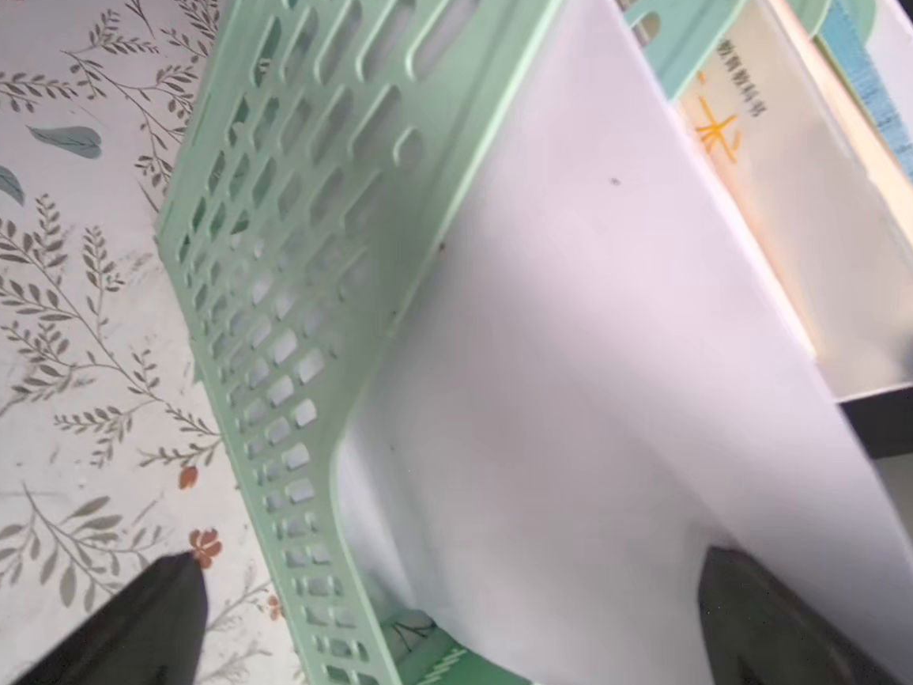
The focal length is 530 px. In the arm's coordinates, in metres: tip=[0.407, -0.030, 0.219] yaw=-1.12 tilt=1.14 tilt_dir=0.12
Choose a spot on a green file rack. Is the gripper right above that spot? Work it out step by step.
Green file rack: pixel (343, 133)
Where the gripper would land: (181, 617)
Gap right in the picture: about -0.025 m (as if seen from straight overhead; perspective puts the point's pixel right of the landing spot)
Gap up in the picture: about 0.099 m
Picture right, in the arm's axes = (cos(yaw), sin(yaw)) = (cos(-1.12), sin(-1.12)) = (0.436, -0.900)
Picture up, in the arm's axes = (-sin(yaw), cos(yaw)) = (0.900, 0.436)
Move = gap right * picture right + gap up * picture up = -0.025 * (0.436, -0.900) + 0.099 * (0.900, 0.436) = (0.078, 0.066) m
New position = tip + move = (0.407, -0.030) + (0.078, 0.066) = (0.485, 0.036) m
Distance to move = sqrt(0.078^2 + 0.066^2) = 0.102 m
Lined up (within 0.02 m)? 0.102 >= 0.02, so no
